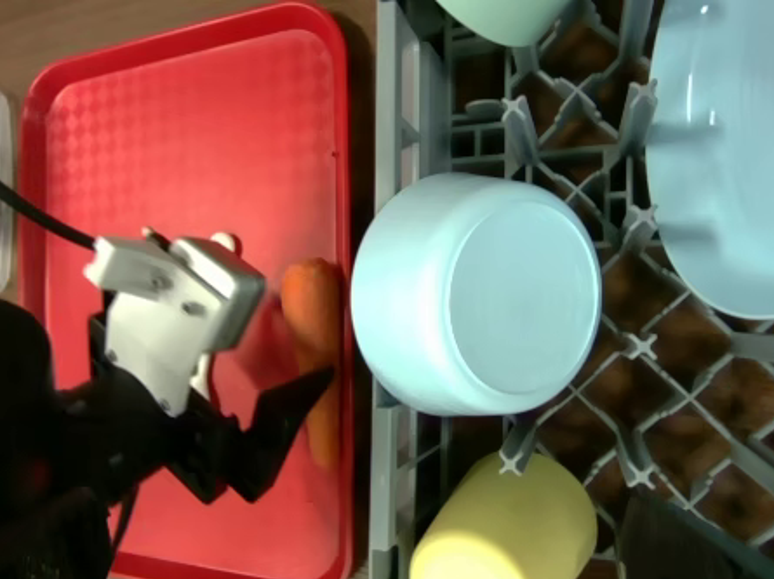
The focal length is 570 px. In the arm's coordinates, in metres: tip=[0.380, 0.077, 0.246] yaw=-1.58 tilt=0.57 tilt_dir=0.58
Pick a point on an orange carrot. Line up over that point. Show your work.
Orange carrot: at (312, 280)
Going straight down, the gripper lands at: (484, 408)
Error right in the picture ≈ -0.114 m
Error up in the picture ≈ 0.062 m
Picture right, in the arm's axes = (cos(yaw), sin(yaw)) = (cos(-1.58), sin(-1.58)) = (-0.009, -1.000)
Picture up, in the arm's axes = (-sin(yaw), cos(yaw)) = (1.000, -0.009)
Move = error right × picture right + error up × picture up = -0.114 × (-0.009, -1.000) + 0.062 × (1.000, -0.009) = (0.063, 0.113) m
Target = tip + move = (0.380, 0.077) + (0.063, 0.113) = (0.443, 0.190) m
Length of the move = √(0.063² + 0.113²) = 0.129 m
Lined up already (within 0.02 m)? 0.129 ≥ 0.02, so no
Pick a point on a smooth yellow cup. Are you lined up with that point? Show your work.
Smooth yellow cup: at (510, 539)
Going straight down, the gripper lands at: (484, 408)
Error right in the picture ≈ 0.010 m
Error up in the picture ≈ -0.056 m
Picture right, in the arm's axes = (cos(yaw), sin(yaw)) = (cos(-1.58), sin(-1.58)) = (-0.009, -1.000)
Picture up, in the arm's axes = (-sin(yaw), cos(yaw)) = (1.000, -0.009)
Move = error right × picture right + error up × picture up = 0.010 × (-0.009, -1.000) + (-0.056) × (1.000, -0.009) = (-0.056, -0.009) m
Target = tip + move = (0.380, 0.077) + (-0.056, -0.009) = (0.324, 0.068) m
Length of the move = √((-0.056)² + (-0.009)²) = 0.057 m
Lined up (within 0.02 m)? 0.057 ≥ 0.02, so no
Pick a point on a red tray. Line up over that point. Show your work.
Red tray: at (185, 124)
Going straight down, the gripper lands at: (484, 408)
Error right in the picture ≈ -0.237 m
Error up in the picture ≈ 0.187 m
Picture right, in the arm's axes = (cos(yaw), sin(yaw)) = (cos(-1.58), sin(-1.58)) = (-0.009, -1.000)
Picture up, in the arm's axes = (-sin(yaw), cos(yaw)) = (1.000, -0.009)
Move = error right × picture right + error up × picture up = -0.237 × (-0.009, -1.000) + 0.187 × (1.000, -0.009) = (0.189, 0.235) m
Target = tip + move = (0.380, 0.077) + (0.189, 0.235) = (0.569, 0.312) m
Length of the move = √(0.189² + 0.235²) = 0.302 m
Lined up already (within 0.02 m)? 0.302 ≥ 0.02, so no
